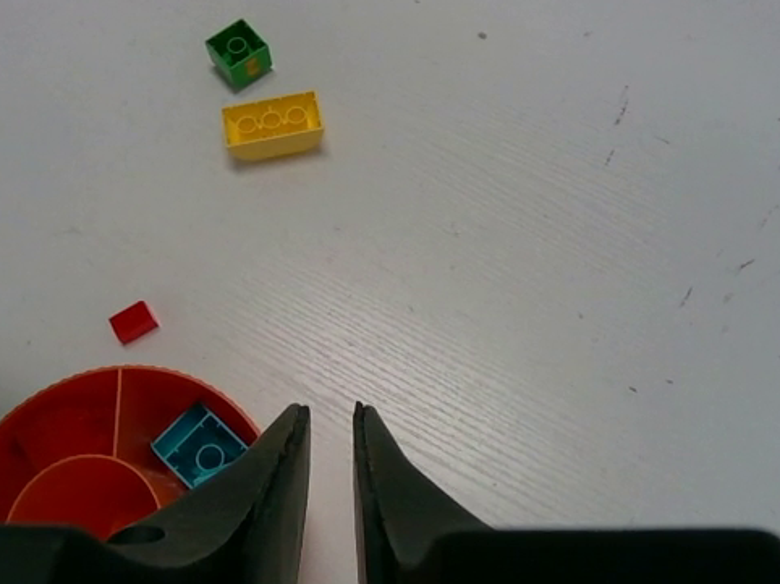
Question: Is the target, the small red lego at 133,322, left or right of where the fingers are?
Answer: left

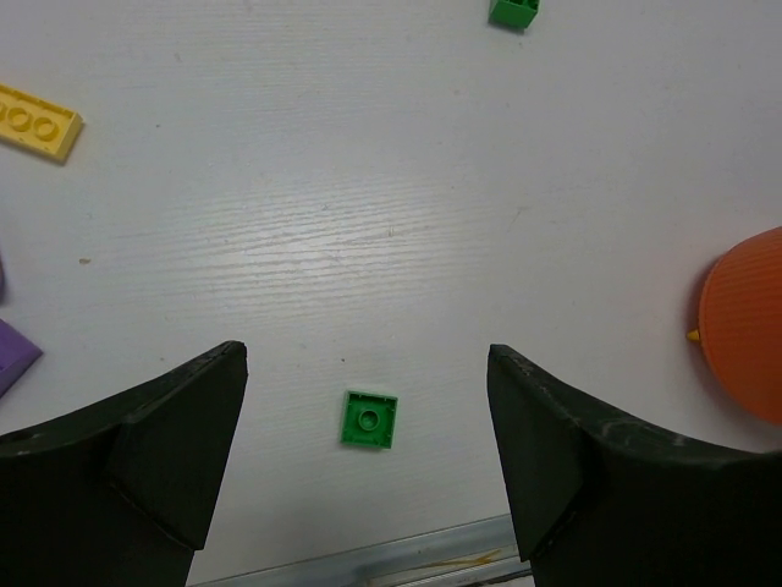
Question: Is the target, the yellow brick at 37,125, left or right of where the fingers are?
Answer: left

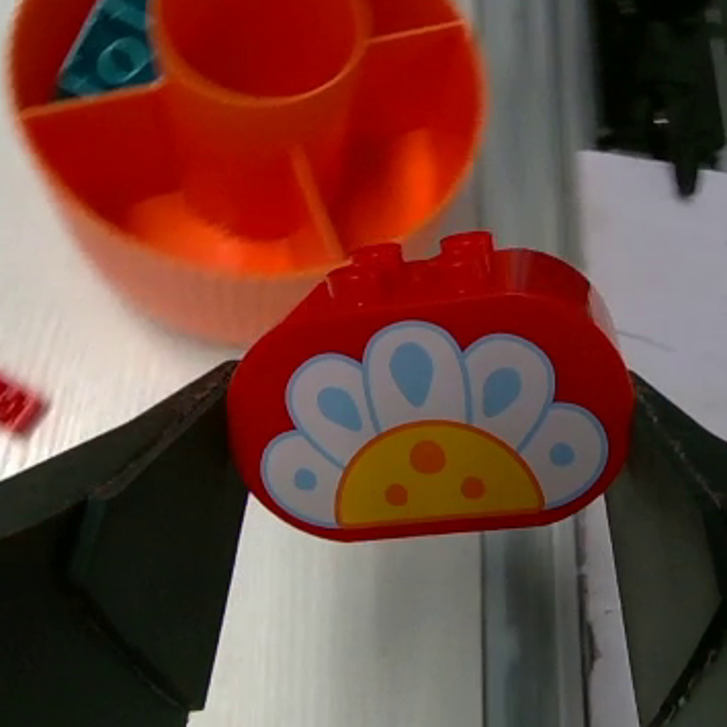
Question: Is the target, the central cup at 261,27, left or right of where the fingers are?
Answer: left

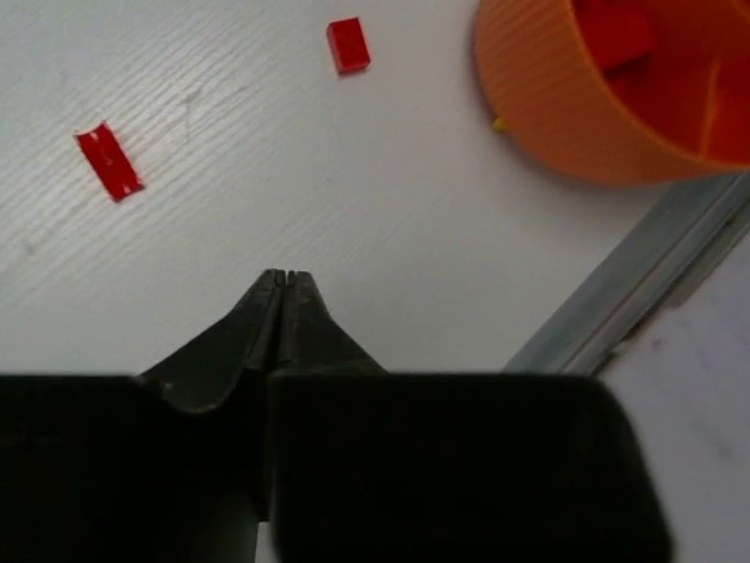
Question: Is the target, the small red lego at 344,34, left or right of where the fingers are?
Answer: right

